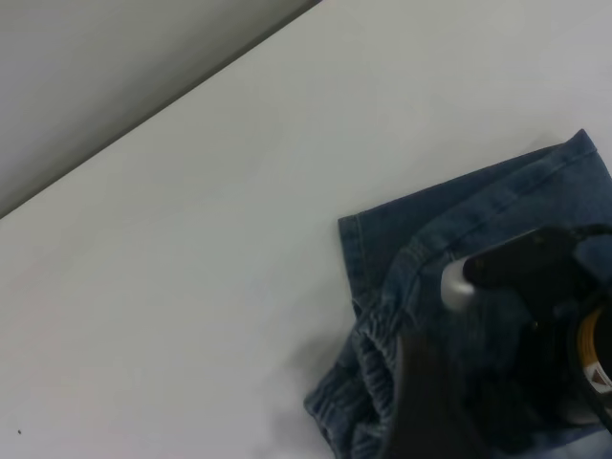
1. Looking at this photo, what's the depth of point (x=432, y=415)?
91 millimeters
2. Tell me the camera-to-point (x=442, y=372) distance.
106 millimeters
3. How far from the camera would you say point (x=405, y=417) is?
91 millimeters
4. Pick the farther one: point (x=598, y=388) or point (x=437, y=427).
point (x=598, y=388)
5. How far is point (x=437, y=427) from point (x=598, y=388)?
53 millimeters
